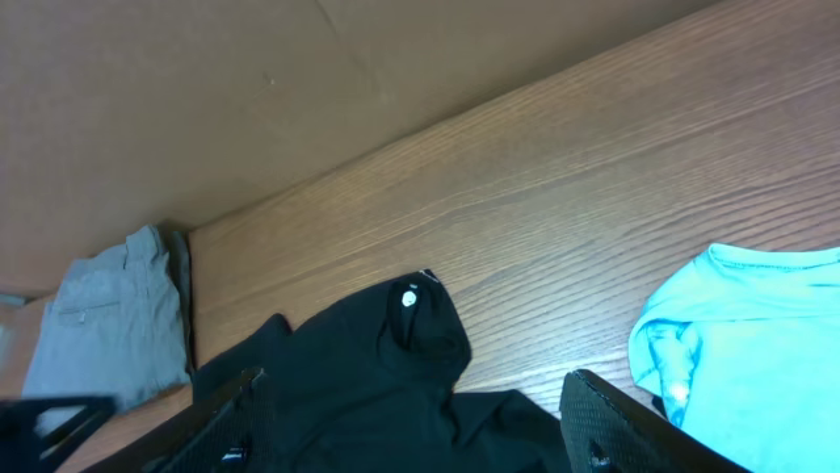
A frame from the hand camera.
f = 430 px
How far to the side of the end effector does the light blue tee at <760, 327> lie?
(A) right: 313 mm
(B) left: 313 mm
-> A
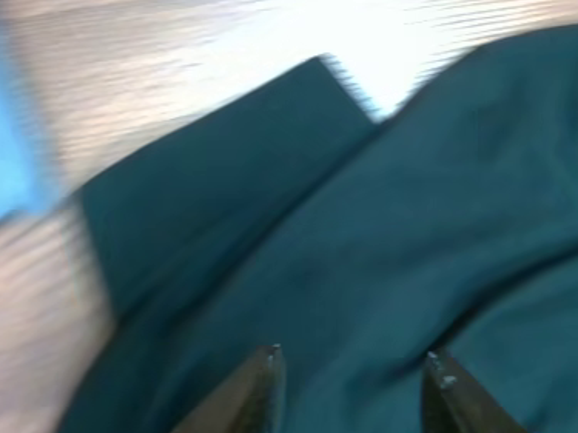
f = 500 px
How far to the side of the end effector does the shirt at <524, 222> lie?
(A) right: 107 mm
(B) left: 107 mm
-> A
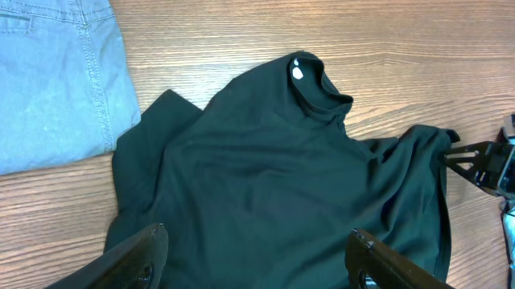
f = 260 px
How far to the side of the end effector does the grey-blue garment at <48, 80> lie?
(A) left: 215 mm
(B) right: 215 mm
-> A
